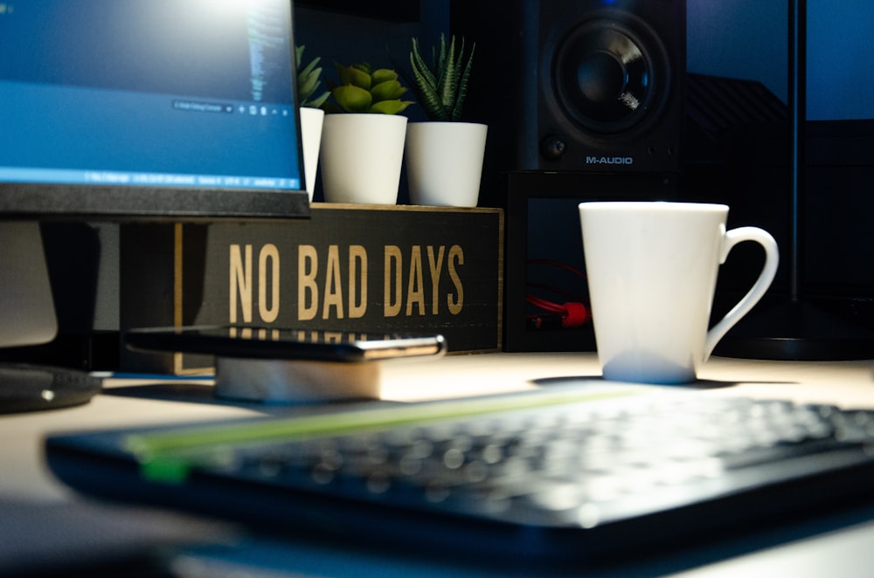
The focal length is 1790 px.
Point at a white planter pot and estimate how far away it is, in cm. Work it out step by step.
Location: (311, 143)
Opposite edges: (310, 200), (311, 108)
Size in pixels = sqrt((311 - 310)**2 + (200 - 108)**2) = 92 px
Actual size ~ 5.8 cm
Depth = focal length * actual size / size in pixels = 1790 * 5.8 / 92 = 112.8 cm
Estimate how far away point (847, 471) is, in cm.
73.9
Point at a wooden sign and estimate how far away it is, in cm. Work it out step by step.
Location: (319, 277)
Opposite edges: (122, 285), (500, 269)
Size in pixels = sqrt((500 - 122)**2 + (285 - 269)**2) = 378 px
Actual size ~ 24.0 cm
Depth = focal length * actual size / size in pixels = 1790 * 24.0 / 378 = 113.7 cm
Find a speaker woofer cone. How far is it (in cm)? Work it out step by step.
Location: (608, 76)
Opposite edges: (580, 25), (637, 127)
Size in pixels = sqrt((637 - 580)**2 + (127 - 25)**2) = 117 px
Actual size ~ 8.1 cm
Depth = focal length * actual size / size in pixels = 1790 * 8.1 / 117 = 123.9 cm
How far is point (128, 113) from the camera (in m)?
0.966
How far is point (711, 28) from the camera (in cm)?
155.2
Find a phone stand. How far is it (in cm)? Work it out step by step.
Location: (295, 381)
Opposite edges: (215, 379), (379, 381)
Size in pixels = sqrt((379 - 215)**2 + (381 - 379)**2) = 164 px
Actual size ~ 8.6 cm
Depth = focal length * actual size / size in pixels = 1790 * 8.6 / 164 = 93.9 cm
